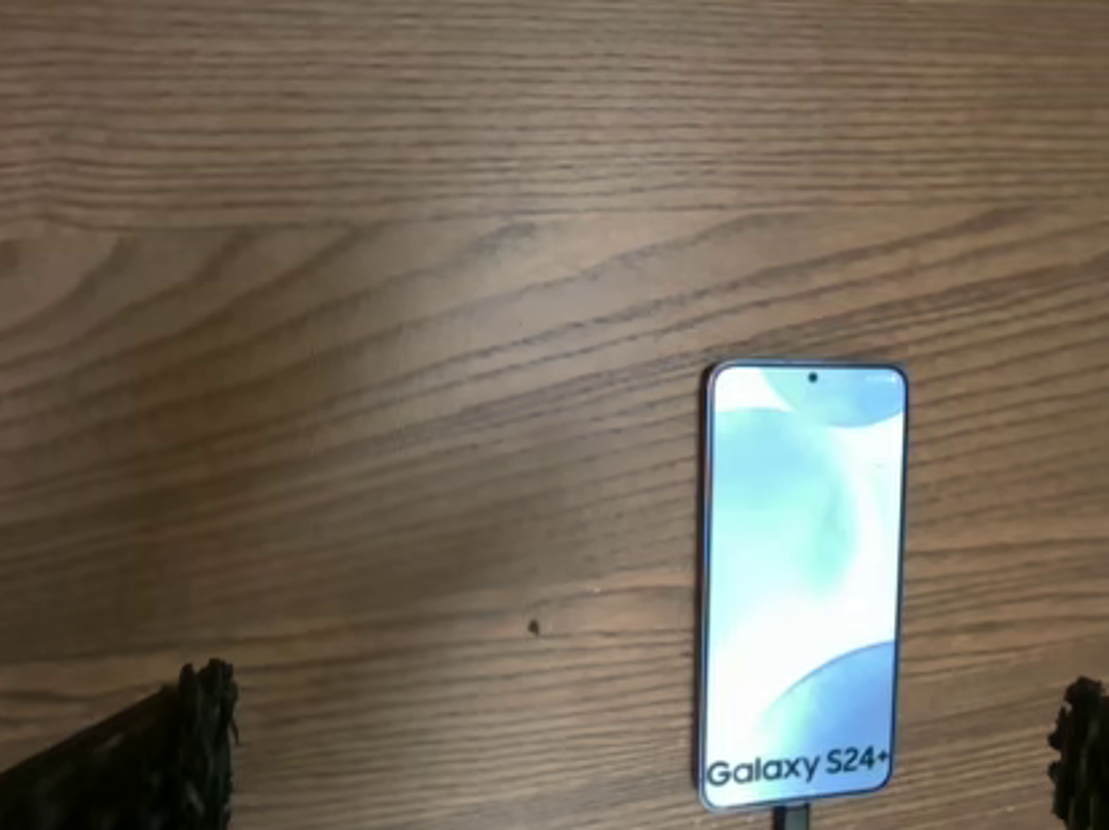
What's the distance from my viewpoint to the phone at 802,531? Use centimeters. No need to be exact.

Its depth is about 31 cm.

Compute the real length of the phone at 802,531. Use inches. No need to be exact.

Probably 6 in.

